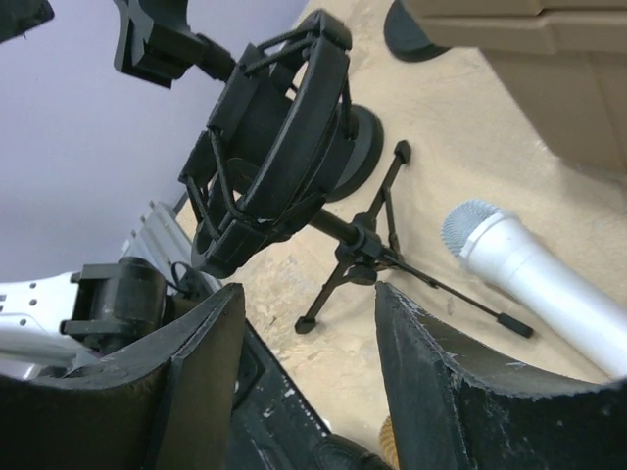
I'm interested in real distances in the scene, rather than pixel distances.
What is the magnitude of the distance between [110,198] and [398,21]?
0.481 metres

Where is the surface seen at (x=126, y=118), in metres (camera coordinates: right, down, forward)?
(-0.270, -0.168, 0.613)

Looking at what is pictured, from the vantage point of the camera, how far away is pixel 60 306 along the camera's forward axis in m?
0.370

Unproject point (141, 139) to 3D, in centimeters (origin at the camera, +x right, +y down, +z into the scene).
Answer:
(-25.8, -14.3, 63.5)

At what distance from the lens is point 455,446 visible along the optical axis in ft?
0.209

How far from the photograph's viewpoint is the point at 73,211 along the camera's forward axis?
2.072 feet

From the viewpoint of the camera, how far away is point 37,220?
0.610m

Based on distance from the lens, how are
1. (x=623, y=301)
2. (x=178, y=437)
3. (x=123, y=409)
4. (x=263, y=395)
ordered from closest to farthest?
(x=123, y=409)
(x=178, y=437)
(x=623, y=301)
(x=263, y=395)

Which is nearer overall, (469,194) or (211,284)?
(469,194)

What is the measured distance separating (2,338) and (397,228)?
14.23 inches

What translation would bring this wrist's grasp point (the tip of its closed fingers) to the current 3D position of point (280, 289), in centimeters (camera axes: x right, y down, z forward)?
(-3.1, 2.8, 29.2)

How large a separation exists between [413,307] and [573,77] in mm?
151

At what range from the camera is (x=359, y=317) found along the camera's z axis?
0.365 metres

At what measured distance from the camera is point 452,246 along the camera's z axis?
29.0 centimetres

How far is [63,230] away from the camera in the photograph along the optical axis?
635mm

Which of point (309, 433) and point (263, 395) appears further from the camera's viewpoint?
point (263, 395)

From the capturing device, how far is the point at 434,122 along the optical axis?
38.4 cm

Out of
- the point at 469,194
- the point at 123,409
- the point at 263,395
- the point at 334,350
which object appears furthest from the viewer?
the point at 263,395

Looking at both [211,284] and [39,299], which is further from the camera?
[211,284]

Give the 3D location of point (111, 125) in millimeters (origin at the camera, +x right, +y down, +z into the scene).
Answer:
(-290, -156, 606)

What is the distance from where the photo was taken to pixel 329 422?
348mm

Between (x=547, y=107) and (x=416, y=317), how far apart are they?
187 mm

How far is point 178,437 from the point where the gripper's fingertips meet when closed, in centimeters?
7.7

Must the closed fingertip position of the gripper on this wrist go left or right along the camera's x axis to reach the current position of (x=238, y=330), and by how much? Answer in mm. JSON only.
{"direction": "left", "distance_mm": 20}

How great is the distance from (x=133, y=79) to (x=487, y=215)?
52.7 cm

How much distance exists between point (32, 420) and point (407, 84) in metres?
0.434

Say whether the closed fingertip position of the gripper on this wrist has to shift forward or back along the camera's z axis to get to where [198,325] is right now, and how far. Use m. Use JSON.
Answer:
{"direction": "back", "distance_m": 0.047}
